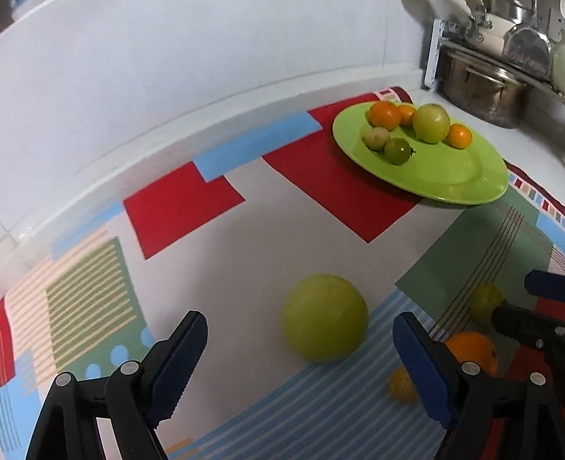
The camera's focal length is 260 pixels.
what's the real distance the spot at column 495, row 220 to the spot at column 193, row 190
Report lengths in m. Tell me briefly. Answer: Estimated: 0.302 m.
Order the spot at column 495, row 220 and the spot at column 436, row 400 by distance to the camera: which is closest? Tell me briefly. Answer: The nearer one is the spot at column 436, row 400.
Range to the spot at column 93, row 230? Report lengths in m. Tell me briefly. Answer: 0.222 m from the camera.
Distance of the spot at column 193, row 190 from the lens? Report lengths in m. Tell me briefly. Answer: Somewhere near 0.247 m.
Find how much deeper the spot at column 382, row 213 is than the spot at column 258, row 424 in this image. Report lengths in m. Tell me briefly. Answer: Close to 0.096 m.
Would the spot at column 300, row 109 be more than 0.5 m from the camera in this shot? Answer: no
